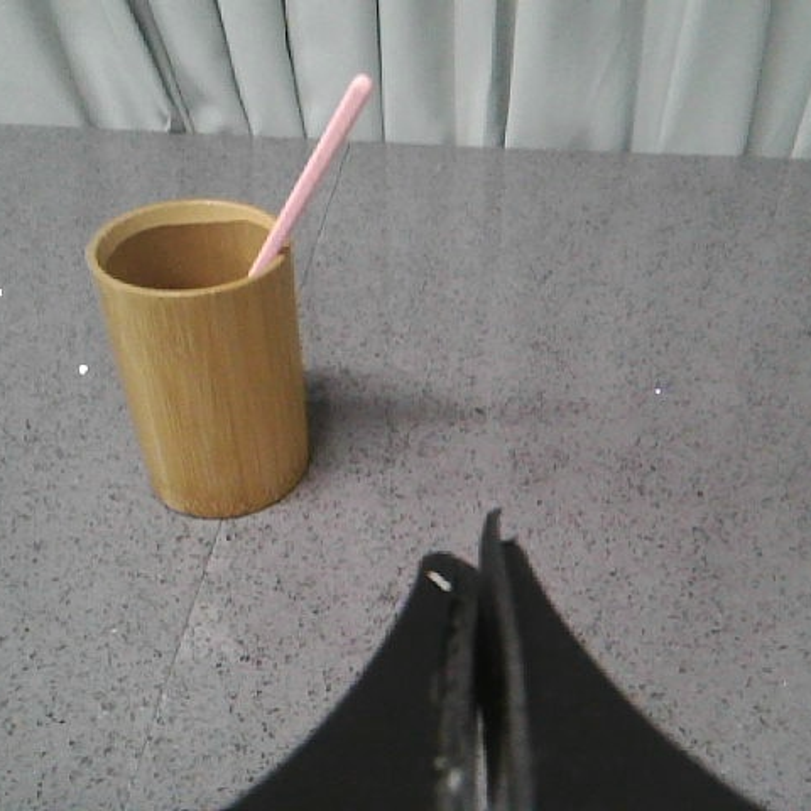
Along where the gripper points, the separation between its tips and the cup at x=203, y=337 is 0.223 meters.
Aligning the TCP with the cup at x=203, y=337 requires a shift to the left.
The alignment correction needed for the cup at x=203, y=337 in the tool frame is 0.108 meters left and 0.029 meters down.
